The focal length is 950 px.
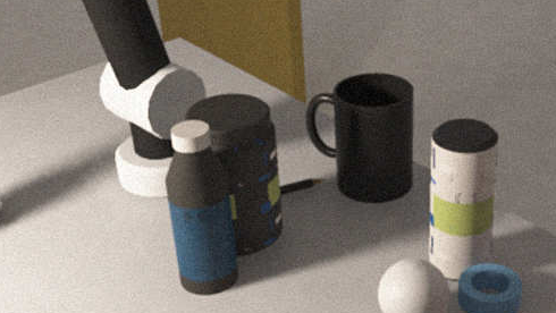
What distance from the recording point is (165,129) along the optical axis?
0.918 m

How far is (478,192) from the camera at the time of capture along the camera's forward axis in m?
0.755

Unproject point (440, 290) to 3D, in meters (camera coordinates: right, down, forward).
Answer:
(0.126, 0.104, 0.727)

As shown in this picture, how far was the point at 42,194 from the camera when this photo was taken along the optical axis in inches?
38.38

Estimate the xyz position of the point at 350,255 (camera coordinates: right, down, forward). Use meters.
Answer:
(0.064, 0.089, 0.847)

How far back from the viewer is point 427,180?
3.110 ft

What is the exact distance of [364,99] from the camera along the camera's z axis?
943 millimetres

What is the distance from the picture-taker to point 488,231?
2.569ft

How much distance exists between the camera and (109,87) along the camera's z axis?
3.066ft

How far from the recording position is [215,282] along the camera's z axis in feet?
2.648

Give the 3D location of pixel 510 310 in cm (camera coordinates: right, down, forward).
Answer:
(18.7, 12.4, 75.5)

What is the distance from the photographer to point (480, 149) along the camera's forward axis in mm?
736

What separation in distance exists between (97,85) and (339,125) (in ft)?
1.345
